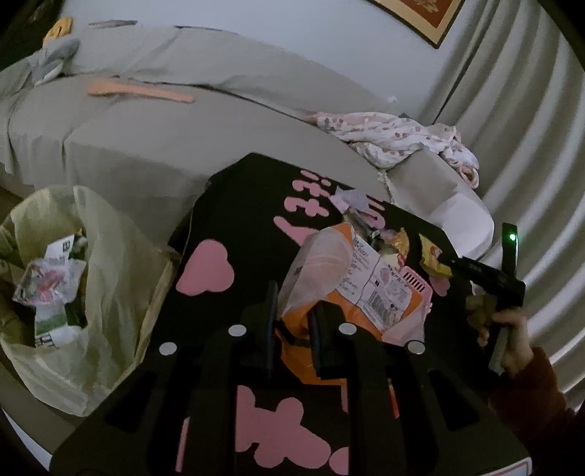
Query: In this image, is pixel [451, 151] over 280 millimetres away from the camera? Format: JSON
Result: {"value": true}
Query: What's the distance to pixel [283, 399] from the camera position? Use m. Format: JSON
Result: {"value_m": 0.151}
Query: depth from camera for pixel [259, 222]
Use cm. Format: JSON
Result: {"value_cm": 29.5}
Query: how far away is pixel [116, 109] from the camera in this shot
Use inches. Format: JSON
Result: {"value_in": 17.2}
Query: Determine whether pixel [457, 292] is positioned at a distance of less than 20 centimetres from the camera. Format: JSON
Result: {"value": false}
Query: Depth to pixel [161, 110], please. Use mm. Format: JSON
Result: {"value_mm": 502}
